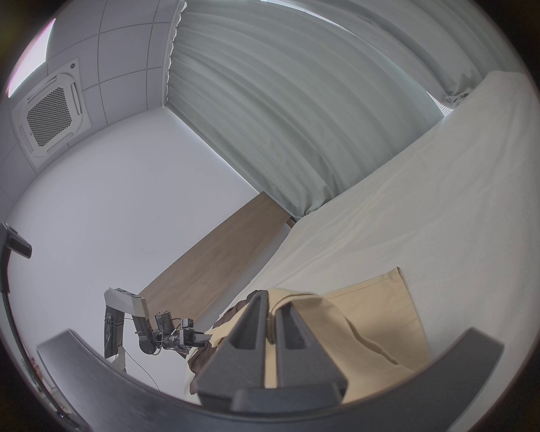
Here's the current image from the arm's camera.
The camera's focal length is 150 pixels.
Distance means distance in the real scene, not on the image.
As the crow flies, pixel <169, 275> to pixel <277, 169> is one hundred twenty centimetres.
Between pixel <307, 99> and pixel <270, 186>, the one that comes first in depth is pixel <307, 99>.
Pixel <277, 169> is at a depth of one hundred twenty-seven centimetres.
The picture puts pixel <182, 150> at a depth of one hundred thirty-nine centimetres.
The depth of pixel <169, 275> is eighty-five centimetres.
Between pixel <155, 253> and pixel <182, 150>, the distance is one hundred thirteen centimetres.
